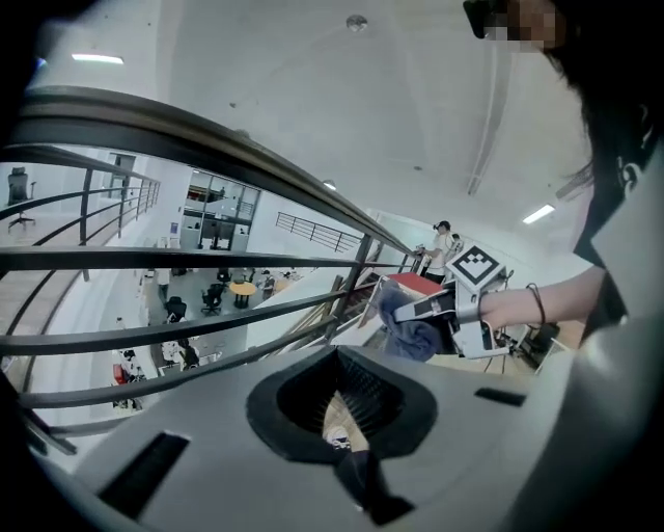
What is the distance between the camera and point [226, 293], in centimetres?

561.3

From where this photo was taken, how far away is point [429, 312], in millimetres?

217

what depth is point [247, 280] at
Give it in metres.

6.326

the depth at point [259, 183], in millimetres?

301

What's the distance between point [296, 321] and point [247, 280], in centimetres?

436.4

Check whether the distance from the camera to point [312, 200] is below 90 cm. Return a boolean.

true

